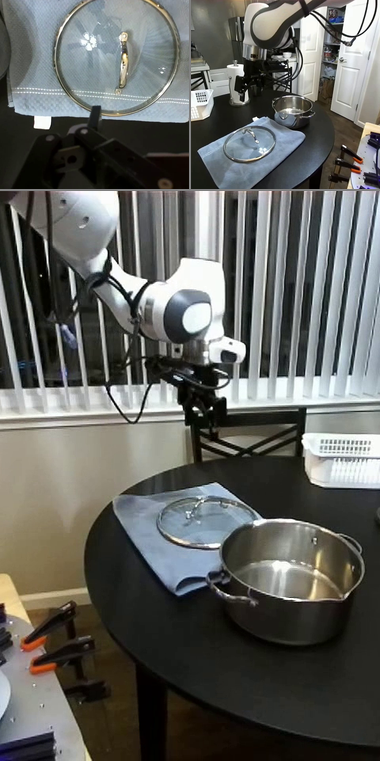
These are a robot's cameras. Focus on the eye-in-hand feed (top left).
(1) Estimate the distance between the camera and the lid at (96, 73).
Options: 94.4 centimeters | 61.9 centimeters | 40.6 centimeters | 26.6 centimeters
Solution: 40.6 centimeters
(2) Could you estimate how far pixel (50, 57) is from the camera?
Options: 38.6 centimeters | 26.0 centimeters | 57.3 centimeters
Solution: 38.6 centimeters
(3) If you measured straight from pixel (30, 110) to pixel (82, 93) with a ruler, what would you get?
Options: 8.2 centimeters | 5.8 centimeters | 4.1 centimeters | 11.7 centimeters
Solution: 11.7 centimeters
(4) How far does pixel (82, 93) lie from the point of view of this shot?
Options: 60.9 centimeters | 20.5 centimeters | 29.5 centimeters | 42.4 centimeters
Solution: 42.4 centimeters
